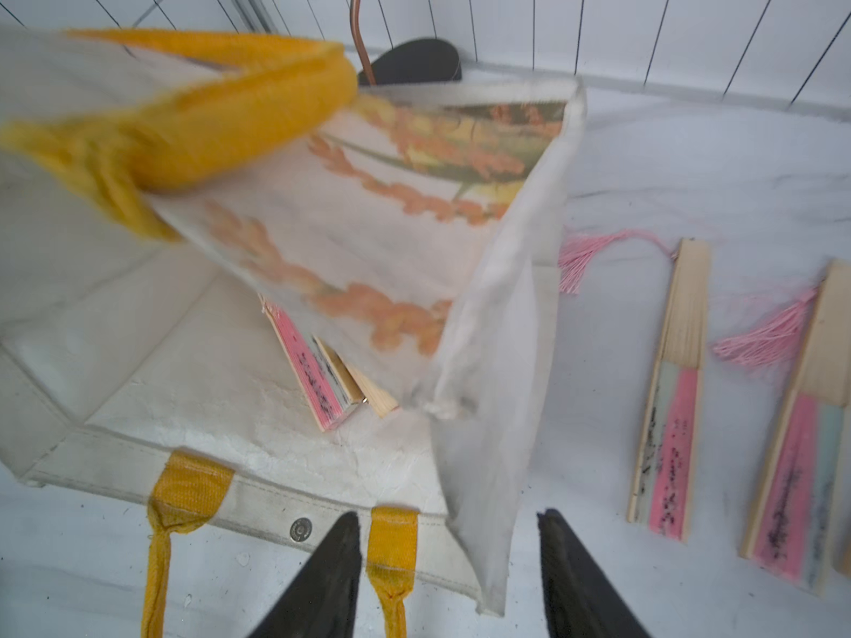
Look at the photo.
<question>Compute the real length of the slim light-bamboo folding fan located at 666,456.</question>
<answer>About 21.3 cm.</answer>
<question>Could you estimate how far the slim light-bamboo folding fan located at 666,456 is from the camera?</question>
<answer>About 24.2 cm.</answer>
